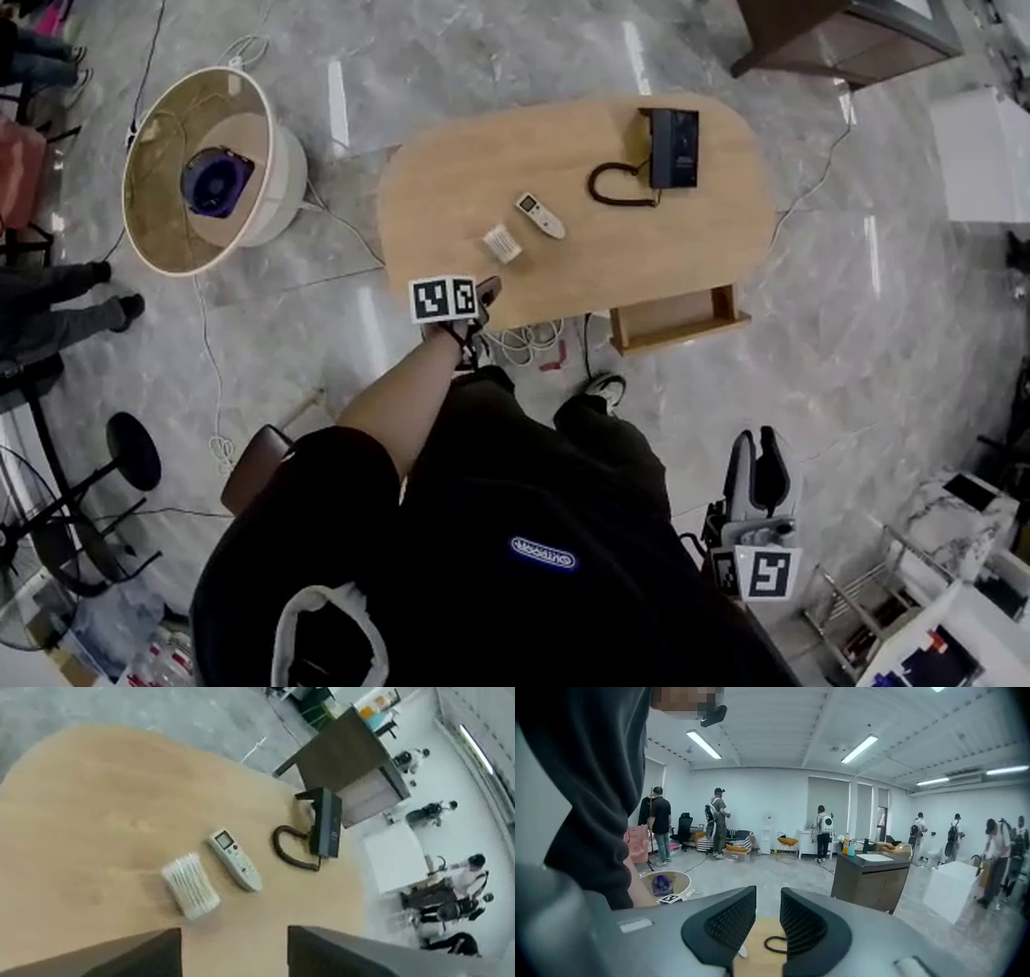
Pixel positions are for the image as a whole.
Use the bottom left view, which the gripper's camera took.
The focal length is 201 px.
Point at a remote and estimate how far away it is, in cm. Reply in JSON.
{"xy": [235, 859], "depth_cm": 32.8}
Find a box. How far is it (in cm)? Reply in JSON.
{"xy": [192, 884], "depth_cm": 24.2}
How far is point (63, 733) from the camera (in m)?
0.250
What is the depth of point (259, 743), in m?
1.655
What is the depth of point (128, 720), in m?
0.914
